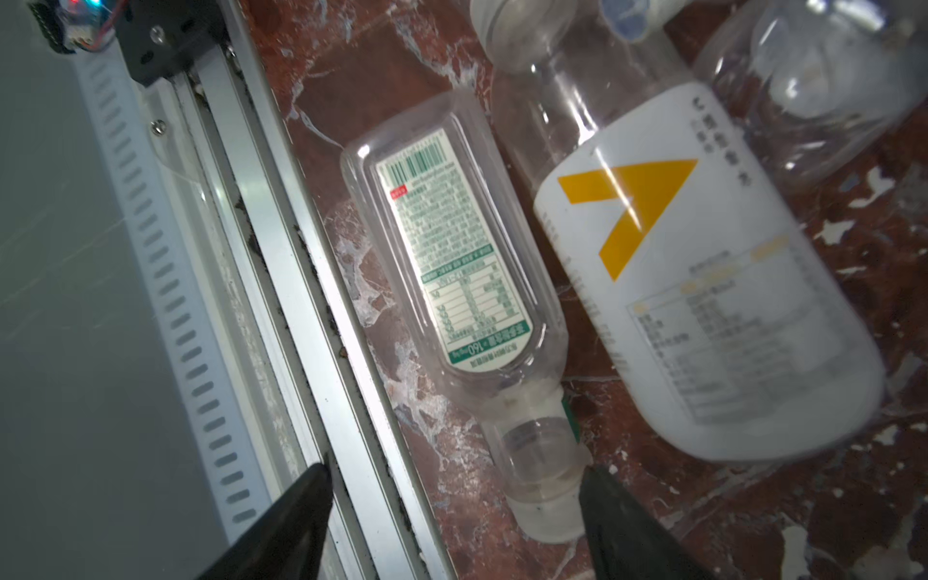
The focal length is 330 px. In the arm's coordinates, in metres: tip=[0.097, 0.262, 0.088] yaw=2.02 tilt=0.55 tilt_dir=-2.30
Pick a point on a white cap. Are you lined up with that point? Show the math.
White cap: at (549, 520)
Where the gripper would land: (482, 400)
Error right in the image ≈ 0.032 m
Error up in the image ≈ -0.031 m
Image right, in the arm's axes = (cos(yaw), sin(yaw)) = (cos(2.02), sin(2.02)) = (-0.434, 0.901)
Image up, in the arm's axes = (-sin(yaw), cos(yaw)) = (-0.901, -0.434)
Move = error right · image right + error up · image up = 0.032 · (-0.434, 0.901) + (-0.031) · (-0.901, -0.434) = (0.014, 0.042) m
New position = tip + move = (0.097, 0.262) + (0.014, 0.042) = (0.111, 0.304) m
Distance to move = √(0.014² + 0.042²) = 0.044 m
Lined up (within 0.02 m)? 0.044 ≥ 0.02, so no
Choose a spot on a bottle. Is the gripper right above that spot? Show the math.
Bottle: at (742, 349)
Where the gripper would land: (482, 400)
Error right in the image ≈ 0.080 m
Error up in the image ≈ 0.036 m
Image right, in the arm's axes = (cos(yaw), sin(yaw)) = (cos(2.02), sin(2.02)) = (-0.434, 0.901)
Image up, in the arm's axes = (-sin(yaw), cos(yaw)) = (-0.901, -0.434)
Move = error right · image right + error up · image up = 0.080 · (-0.434, 0.901) + 0.036 · (-0.901, -0.434) = (-0.067, 0.056) m
New position = tip + move = (0.097, 0.262) + (-0.067, 0.056) = (0.030, 0.318) m
Distance to move = √((-0.067)² + 0.056²) = 0.087 m
Lined up (within 0.02 m)? 0.087 ≥ 0.02, so no
